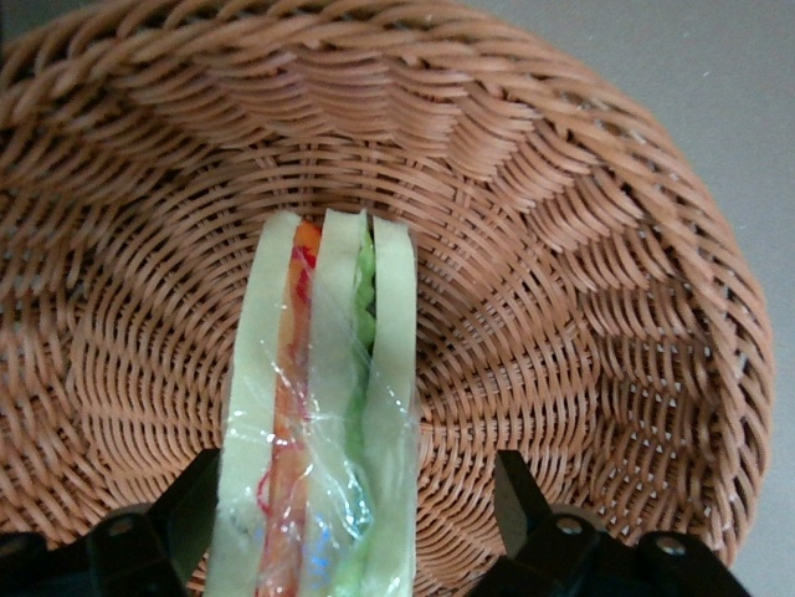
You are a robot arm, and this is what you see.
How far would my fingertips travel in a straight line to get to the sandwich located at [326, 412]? 4.5 centimeters
